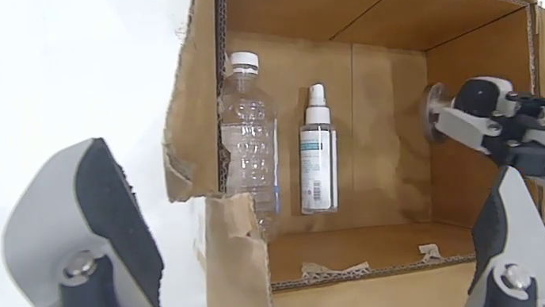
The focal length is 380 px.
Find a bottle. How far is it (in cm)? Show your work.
Pixel: (319, 166)
Edges: (315, 84), (320, 212)
Span in pixels = √((320 - 315)² + (212 - 84)²) = 128 px
Real span ≈ 13.8 cm
Distance from the camera = focal length · real span / span in pixels = 380 · 13.8 / 128 = 41.0 cm
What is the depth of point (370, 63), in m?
0.470
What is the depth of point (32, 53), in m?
0.338
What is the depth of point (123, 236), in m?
0.092
